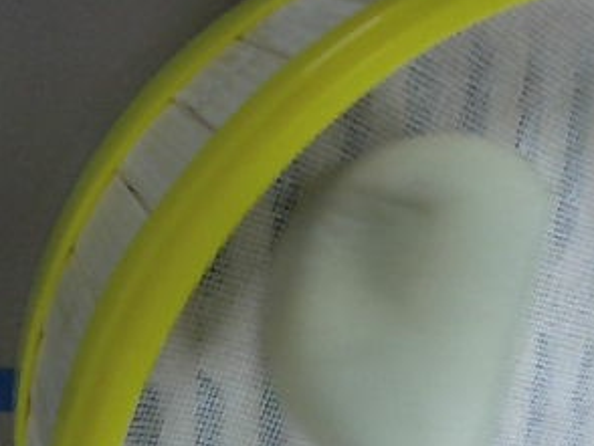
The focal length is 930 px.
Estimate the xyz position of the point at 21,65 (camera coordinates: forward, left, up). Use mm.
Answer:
(191, 55, 32)

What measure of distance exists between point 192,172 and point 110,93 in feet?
0.204

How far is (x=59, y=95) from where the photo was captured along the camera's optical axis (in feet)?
0.642

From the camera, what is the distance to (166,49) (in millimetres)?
200

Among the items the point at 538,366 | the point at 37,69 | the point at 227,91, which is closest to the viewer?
the point at 227,91

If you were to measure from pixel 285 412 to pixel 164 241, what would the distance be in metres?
0.070

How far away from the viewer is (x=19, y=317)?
20.7 centimetres

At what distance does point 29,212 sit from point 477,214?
0.095 m

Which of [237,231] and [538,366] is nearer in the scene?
[237,231]

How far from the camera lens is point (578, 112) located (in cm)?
20.8

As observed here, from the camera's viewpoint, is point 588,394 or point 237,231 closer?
point 237,231

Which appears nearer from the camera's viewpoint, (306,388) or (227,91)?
(227,91)

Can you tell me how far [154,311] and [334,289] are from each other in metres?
0.055

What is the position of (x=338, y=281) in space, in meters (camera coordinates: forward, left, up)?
(0.192, -0.009, -0.012)

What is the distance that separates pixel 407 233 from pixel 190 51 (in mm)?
59

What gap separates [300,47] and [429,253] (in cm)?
5.6

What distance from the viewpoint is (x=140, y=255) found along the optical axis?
144 mm

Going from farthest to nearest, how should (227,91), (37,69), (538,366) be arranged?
(538,366) → (37,69) → (227,91)

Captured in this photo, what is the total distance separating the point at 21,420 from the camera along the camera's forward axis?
0.204 metres

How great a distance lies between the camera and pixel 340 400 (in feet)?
0.651

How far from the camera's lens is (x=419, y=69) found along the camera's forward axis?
0.619 feet

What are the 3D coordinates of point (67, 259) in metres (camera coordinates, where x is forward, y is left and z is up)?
(0.190, 0.045, -0.007)

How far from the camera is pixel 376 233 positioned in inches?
7.53
